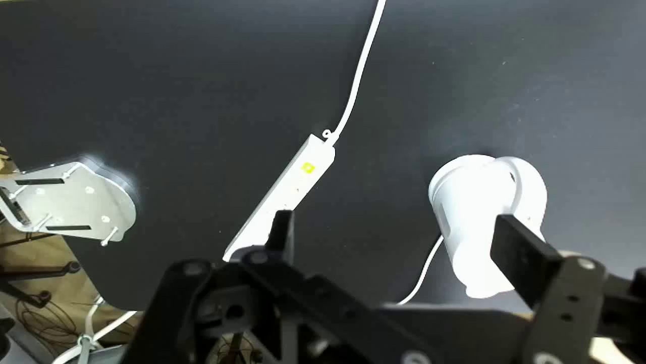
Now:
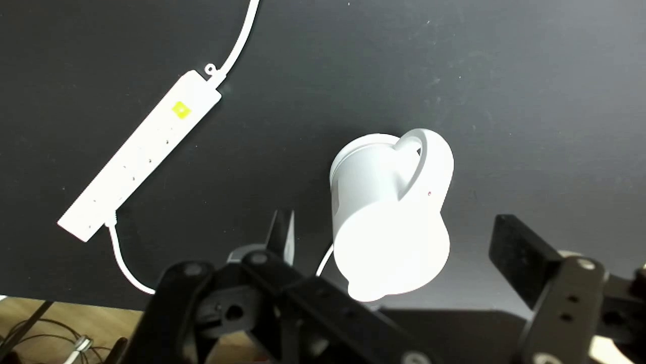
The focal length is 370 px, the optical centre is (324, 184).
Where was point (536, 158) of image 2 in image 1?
[617, 151]
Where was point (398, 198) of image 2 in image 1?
hidden
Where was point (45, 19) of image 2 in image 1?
[201, 119]
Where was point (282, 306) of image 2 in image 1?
on the gripper
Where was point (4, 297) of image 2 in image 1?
hidden
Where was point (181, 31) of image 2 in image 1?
[300, 108]
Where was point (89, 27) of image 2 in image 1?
[232, 118]
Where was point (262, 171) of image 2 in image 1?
[371, 197]
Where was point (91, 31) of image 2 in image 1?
[233, 121]
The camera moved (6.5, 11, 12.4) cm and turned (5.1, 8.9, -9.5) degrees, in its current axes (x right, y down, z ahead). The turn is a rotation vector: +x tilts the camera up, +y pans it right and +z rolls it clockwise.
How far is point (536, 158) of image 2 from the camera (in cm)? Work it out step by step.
In image 1: (617, 151)
Lens distortion: small
Corrected for the turn = (617, 151) rotated by (-5.1, -8.9, 9.5) degrees = (532, 225)
Parallax in y = 225 - 158 = 67 px
Pixels from centre = 225 - 184 = 41 px
Depth = (focal length * move down - pixels from centre * move ahead) / parallax = (370 * 11 - 41 * 12.4) / 67 = (4070 - 508.4) / 67 = 3561.6 / 67 = 53.2 cm
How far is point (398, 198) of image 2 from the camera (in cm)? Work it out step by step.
In image 1: hidden, so can't triangulate
Estimated depth ≈ 37.3 cm
